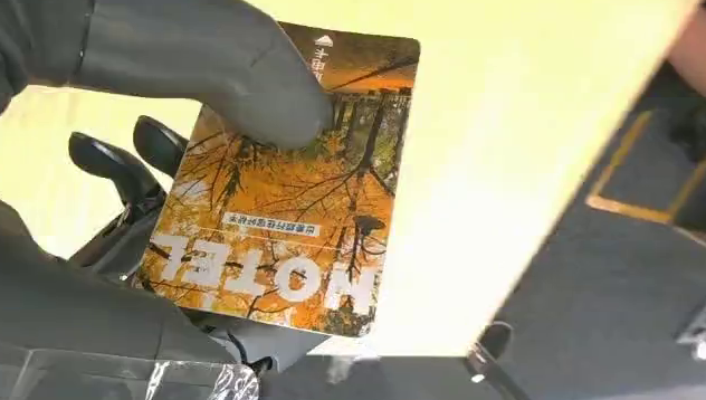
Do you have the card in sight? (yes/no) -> Yes
